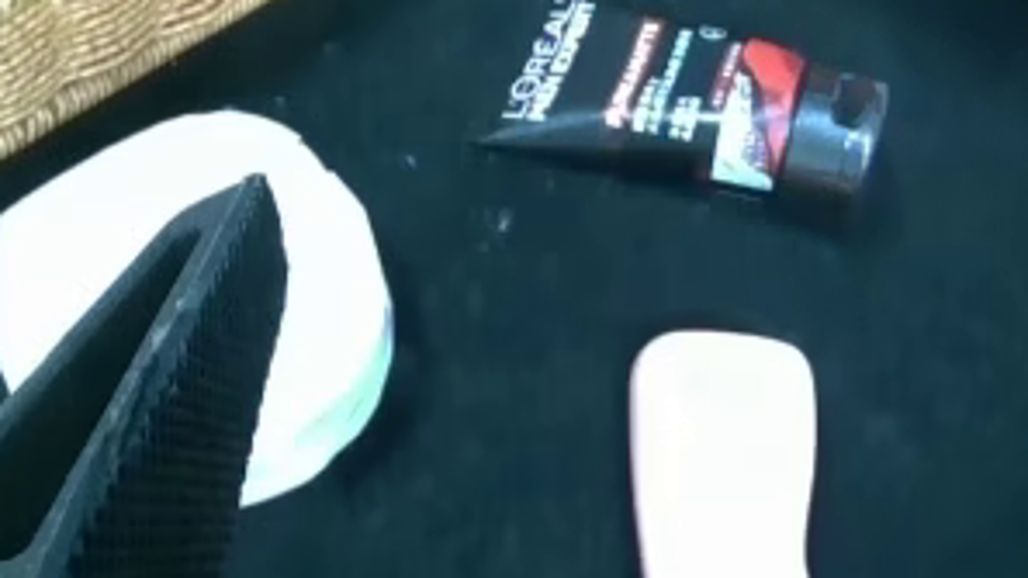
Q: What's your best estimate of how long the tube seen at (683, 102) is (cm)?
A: 11.9 cm
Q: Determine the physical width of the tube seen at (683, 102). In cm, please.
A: 5.4 cm
